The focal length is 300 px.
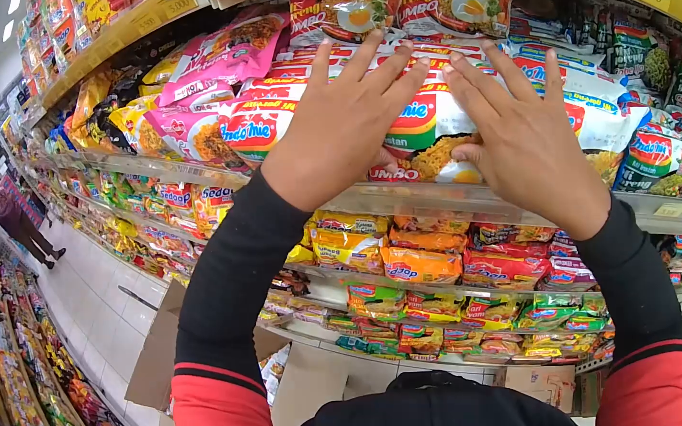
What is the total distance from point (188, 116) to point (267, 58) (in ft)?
0.379

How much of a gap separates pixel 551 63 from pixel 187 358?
0.418 m

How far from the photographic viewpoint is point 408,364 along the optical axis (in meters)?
1.272

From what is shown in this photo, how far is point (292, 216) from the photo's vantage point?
0.201 m

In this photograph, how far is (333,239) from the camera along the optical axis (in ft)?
1.551

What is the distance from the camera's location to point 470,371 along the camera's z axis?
1165 mm

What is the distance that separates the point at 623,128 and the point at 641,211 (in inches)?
5.60

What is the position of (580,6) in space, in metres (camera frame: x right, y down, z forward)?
(0.322, -0.292, 0.228)

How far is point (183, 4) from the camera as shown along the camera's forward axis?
21.0cm

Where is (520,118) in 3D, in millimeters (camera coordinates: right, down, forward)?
(124, -66, 170)

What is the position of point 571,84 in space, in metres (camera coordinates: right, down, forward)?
(0.219, -0.125, 0.199)

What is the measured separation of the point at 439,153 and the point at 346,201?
157mm

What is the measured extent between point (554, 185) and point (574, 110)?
8.8 centimetres

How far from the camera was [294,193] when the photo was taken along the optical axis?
19.0 cm

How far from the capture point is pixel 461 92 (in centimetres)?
20.1

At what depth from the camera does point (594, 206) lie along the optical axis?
0.147 metres

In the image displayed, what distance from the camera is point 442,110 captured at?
0.213 m

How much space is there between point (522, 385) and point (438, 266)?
37.44 inches
